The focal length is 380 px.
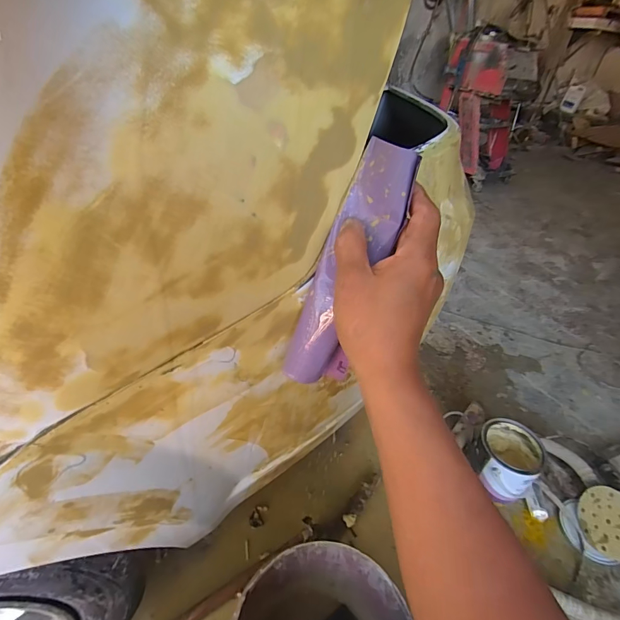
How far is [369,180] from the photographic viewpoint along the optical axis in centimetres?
31.8

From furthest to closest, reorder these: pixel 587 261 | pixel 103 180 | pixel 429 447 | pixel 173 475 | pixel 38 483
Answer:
1. pixel 587 261
2. pixel 173 475
3. pixel 38 483
4. pixel 429 447
5. pixel 103 180

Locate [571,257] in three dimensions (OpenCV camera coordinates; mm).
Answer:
(1424, -284, 2047)

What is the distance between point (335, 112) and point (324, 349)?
20.4 centimetres

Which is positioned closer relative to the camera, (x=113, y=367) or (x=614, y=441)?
(x=113, y=367)

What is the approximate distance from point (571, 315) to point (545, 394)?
1.998 feet

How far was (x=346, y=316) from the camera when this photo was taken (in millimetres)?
285

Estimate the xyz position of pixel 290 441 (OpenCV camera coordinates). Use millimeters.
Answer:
(-28, 193, 550)

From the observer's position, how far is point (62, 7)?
178 millimetres

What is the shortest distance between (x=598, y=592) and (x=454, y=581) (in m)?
0.872

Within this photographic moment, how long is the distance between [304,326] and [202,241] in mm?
139

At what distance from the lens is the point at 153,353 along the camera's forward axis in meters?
0.303

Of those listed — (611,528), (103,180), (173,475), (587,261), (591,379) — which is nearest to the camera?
(103,180)

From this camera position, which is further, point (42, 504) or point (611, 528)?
point (611, 528)

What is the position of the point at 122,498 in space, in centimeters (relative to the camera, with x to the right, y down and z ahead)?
(-18.2, 18.3, 36.4)

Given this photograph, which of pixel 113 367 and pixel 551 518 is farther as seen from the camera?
pixel 551 518

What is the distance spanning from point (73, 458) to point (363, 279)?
283 mm

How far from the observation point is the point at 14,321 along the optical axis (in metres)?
0.232

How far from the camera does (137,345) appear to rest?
0.948 ft

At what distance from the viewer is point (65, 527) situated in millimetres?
331

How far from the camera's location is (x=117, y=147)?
21.3 cm

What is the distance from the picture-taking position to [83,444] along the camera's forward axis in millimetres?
318

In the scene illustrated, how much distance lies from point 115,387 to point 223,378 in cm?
9.6
